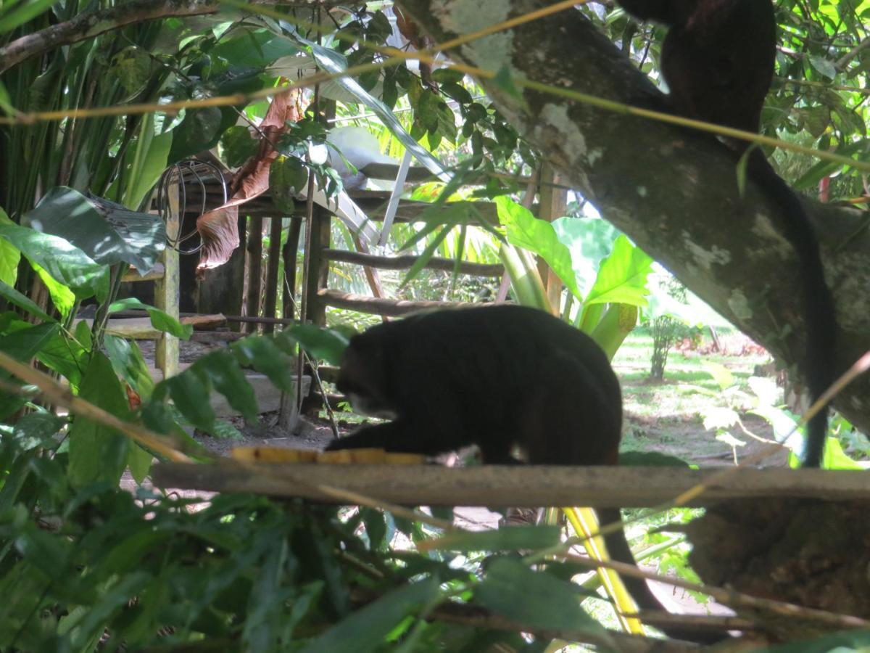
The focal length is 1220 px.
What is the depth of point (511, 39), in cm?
213.9
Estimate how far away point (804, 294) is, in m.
1.950
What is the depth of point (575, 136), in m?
2.097
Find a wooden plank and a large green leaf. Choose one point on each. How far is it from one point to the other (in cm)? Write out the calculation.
Wooden plank: at (170, 286), depth: about 386.3 cm
Large green leaf: at (368, 99), depth: about 291.3 cm
Gap in the image plane: about 79.4 cm
Depth gap = 386.3 - 291.3 = 95.0 cm
Distance = sqrt(gap in the image plane^2 + depth gap^2) = sqrt(79.4^2 + 95.0^2) = 123.8 cm
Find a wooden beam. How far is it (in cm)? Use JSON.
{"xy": [412, 260], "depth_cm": 435.2}
